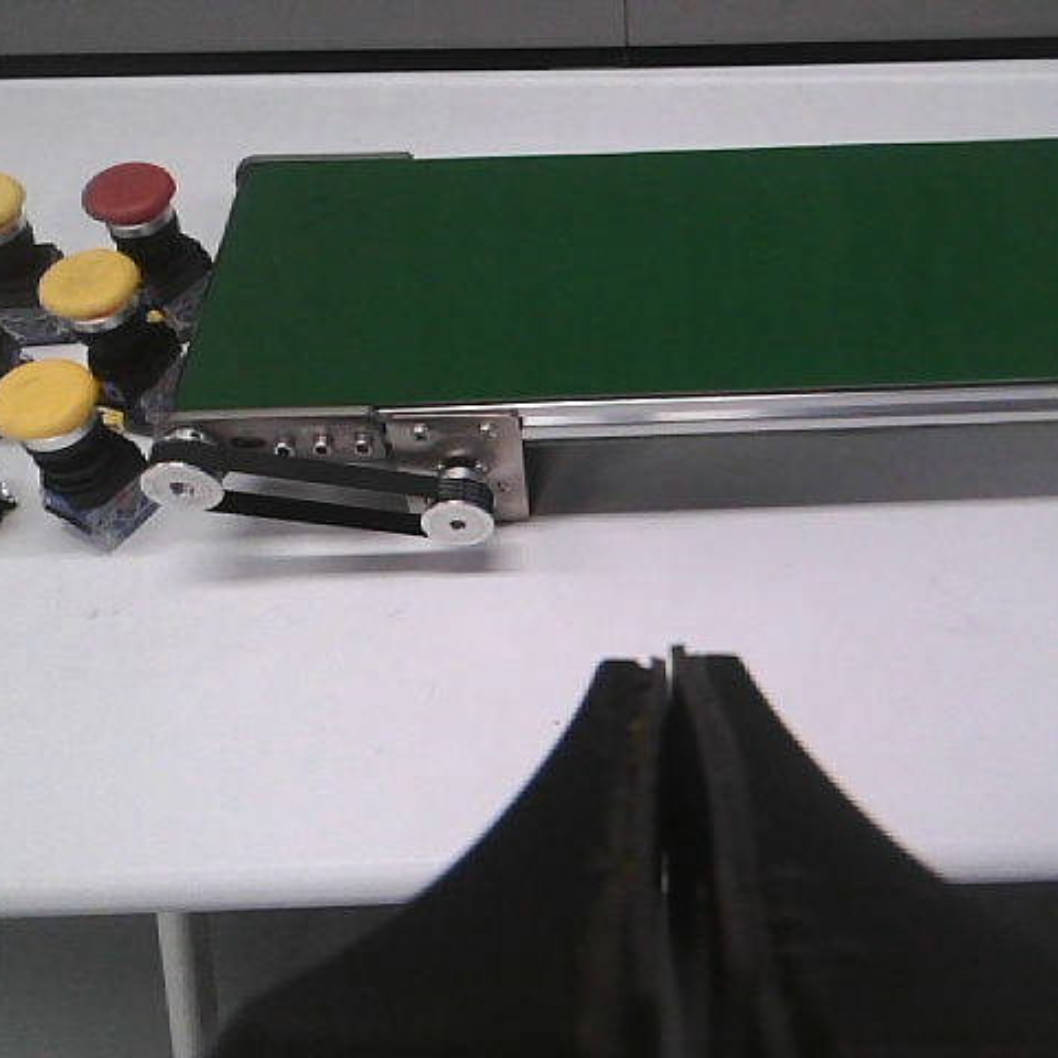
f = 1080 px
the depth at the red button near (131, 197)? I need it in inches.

18.4 inches

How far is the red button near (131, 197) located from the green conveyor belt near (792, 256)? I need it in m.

0.284 meters

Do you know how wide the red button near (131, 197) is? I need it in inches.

1.5 inches

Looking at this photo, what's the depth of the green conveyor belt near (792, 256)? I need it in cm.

45.0 centimeters

